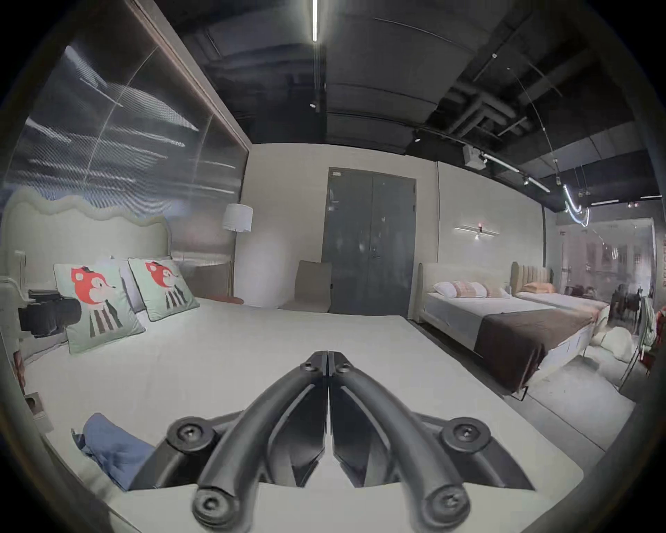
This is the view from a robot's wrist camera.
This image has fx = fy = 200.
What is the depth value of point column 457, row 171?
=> 2894 millimetres
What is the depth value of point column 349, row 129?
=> 2433 millimetres
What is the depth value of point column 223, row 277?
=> 2496 millimetres
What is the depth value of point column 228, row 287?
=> 2641 millimetres
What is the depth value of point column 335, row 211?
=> 2895 millimetres
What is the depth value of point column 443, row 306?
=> 2208 millimetres
